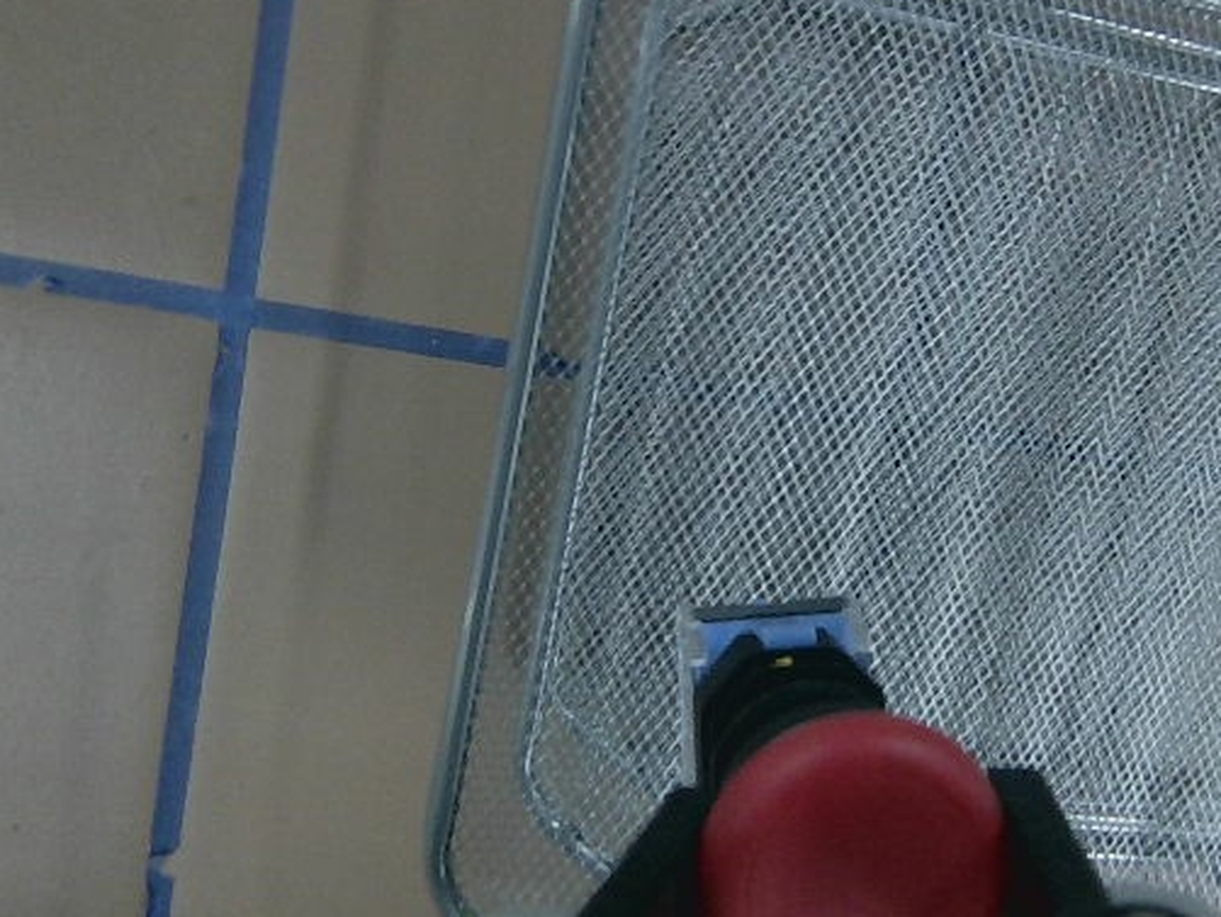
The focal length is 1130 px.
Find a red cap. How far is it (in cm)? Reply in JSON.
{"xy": [857, 837], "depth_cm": 13.5}
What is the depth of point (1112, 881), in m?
0.453
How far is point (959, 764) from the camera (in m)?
0.139
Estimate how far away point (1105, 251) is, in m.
0.415
